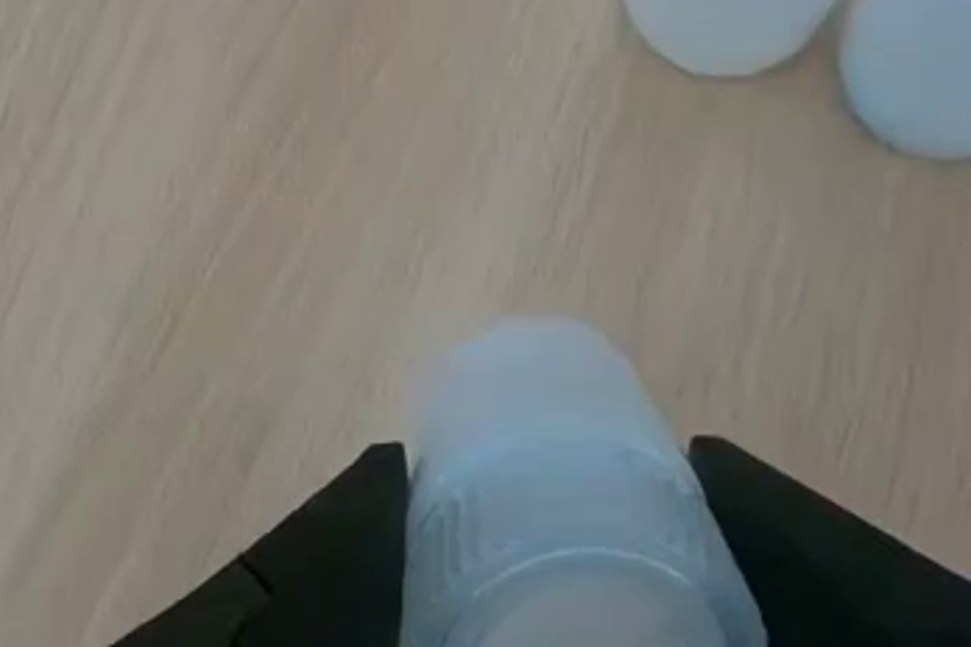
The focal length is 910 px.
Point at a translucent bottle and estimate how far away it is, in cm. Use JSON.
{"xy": [567, 600], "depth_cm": 7.7}
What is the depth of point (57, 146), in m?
0.15
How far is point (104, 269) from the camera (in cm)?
14.6
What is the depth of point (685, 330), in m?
0.14
